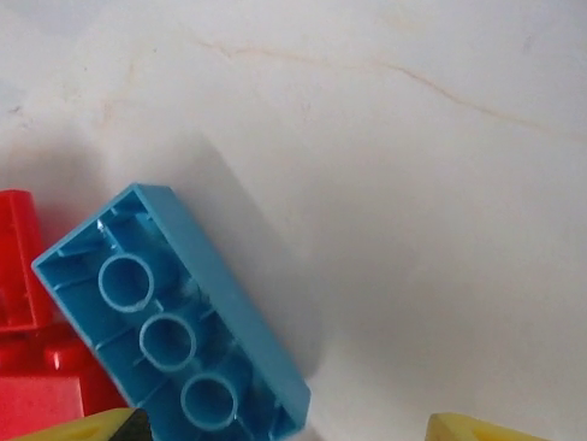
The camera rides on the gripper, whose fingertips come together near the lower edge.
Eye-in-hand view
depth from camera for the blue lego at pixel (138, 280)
10.8 centimetres

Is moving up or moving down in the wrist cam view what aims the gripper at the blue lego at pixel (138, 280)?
up

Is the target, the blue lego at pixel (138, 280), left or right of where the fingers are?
left

